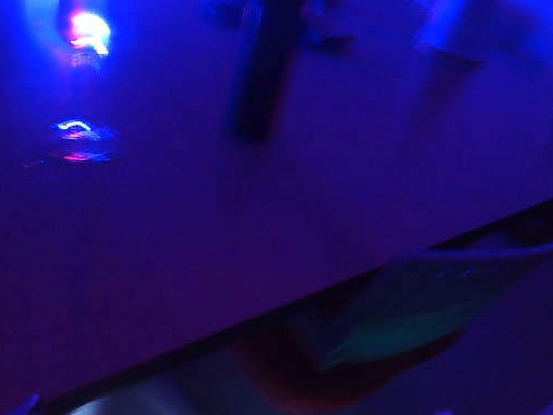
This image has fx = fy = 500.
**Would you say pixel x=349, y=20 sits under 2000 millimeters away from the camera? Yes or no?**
Yes

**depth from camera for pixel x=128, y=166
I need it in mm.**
Approx. 576 millimeters

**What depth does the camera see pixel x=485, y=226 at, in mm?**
Approx. 679 millimeters

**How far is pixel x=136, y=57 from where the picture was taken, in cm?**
Approx. 78 centimeters

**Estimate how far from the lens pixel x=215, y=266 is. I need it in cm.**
Approx. 49 centimeters

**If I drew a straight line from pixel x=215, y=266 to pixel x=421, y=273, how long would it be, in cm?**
Approx. 22 centimeters

